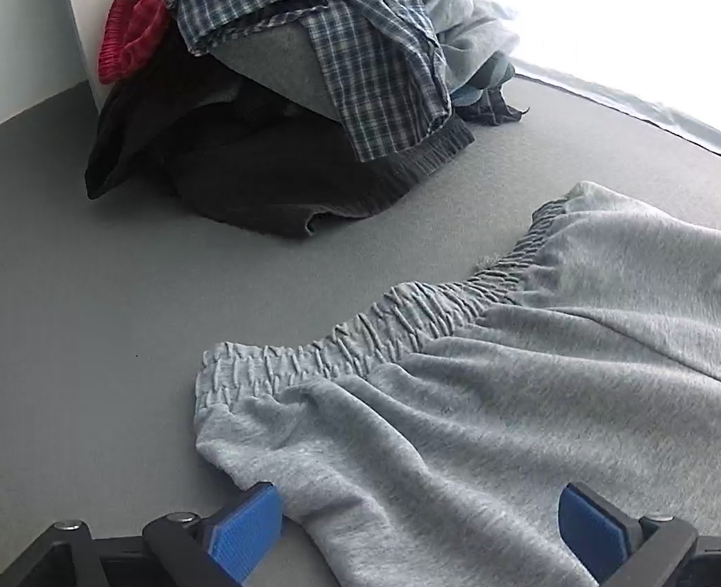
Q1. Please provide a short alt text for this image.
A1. A robotic gripper with blue pads is positioned over clothing on a grey surface, with a pile of garments in the background.

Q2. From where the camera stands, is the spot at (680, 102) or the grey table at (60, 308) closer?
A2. The grey table at (60, 308) is in front.

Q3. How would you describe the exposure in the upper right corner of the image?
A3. The upper right corner is very bright and appears overexposed.

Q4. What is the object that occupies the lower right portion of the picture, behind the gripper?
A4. Grey garment with elasticated waistband

